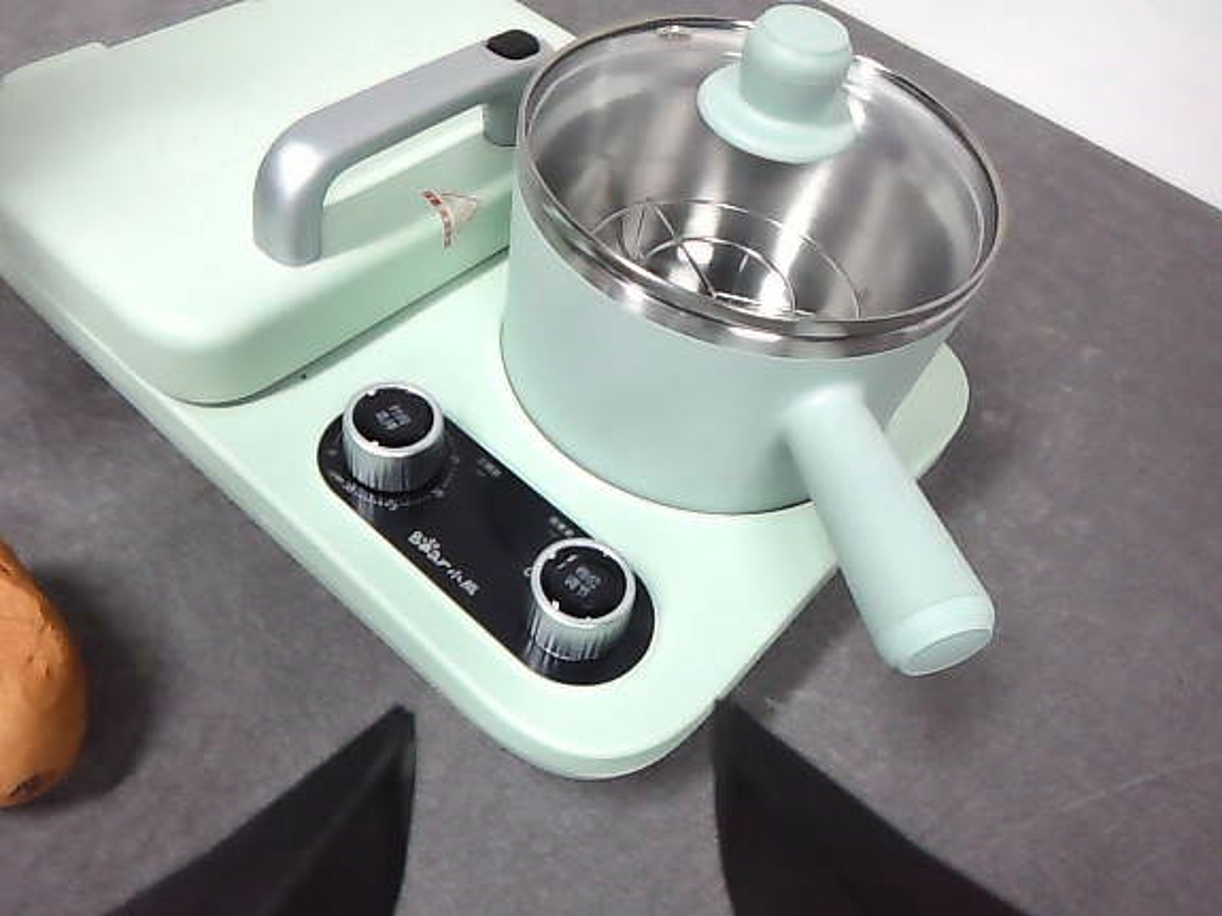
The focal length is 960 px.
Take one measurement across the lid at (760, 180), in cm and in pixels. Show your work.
Actual span ≈ 15.7 cm
Edges: (521, 180), (995, 180)
Span in pixels = 995 - 521 = 474 px
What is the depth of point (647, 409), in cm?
30.2
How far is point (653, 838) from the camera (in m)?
0.323
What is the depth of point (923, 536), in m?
0.258
